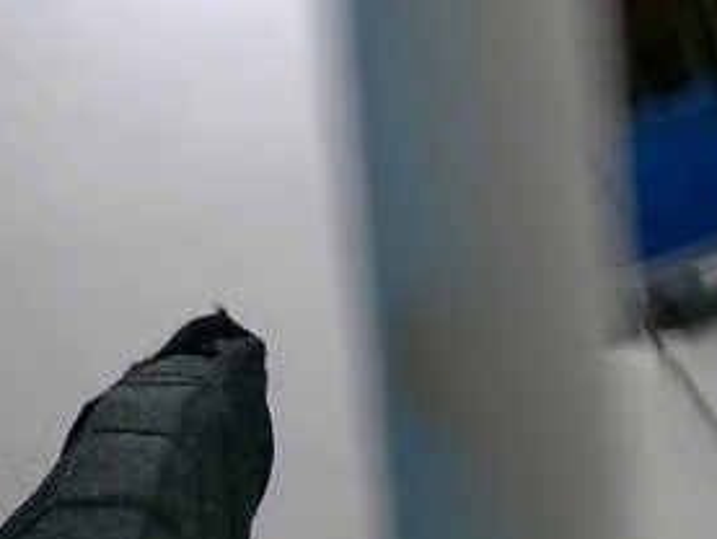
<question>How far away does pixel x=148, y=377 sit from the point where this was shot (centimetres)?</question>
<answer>8.9cm.</answer>
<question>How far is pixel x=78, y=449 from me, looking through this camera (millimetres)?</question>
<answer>About 80mm.</answer>
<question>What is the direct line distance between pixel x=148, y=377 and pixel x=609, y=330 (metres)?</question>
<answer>Around 0.041m, point to point.</answer>
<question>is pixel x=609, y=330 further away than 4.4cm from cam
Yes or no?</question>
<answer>yes</answer>
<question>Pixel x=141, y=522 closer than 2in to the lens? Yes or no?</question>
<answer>no</answer>
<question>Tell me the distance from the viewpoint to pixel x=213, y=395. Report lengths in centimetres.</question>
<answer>Roughly 8.7cm from the viewpoint.</answer>
